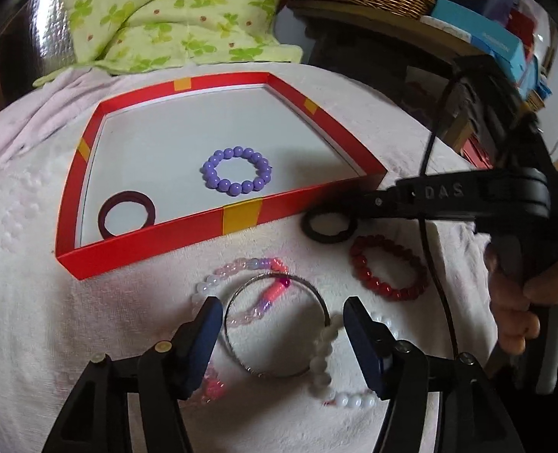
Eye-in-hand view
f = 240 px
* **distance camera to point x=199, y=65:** 0.445m
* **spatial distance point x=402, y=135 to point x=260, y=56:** 0.436m
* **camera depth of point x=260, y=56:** 0.515m
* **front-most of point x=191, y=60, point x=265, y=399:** point x=265, y=399
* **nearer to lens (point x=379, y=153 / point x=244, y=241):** point x=244, y=241
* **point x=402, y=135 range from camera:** 0.349m
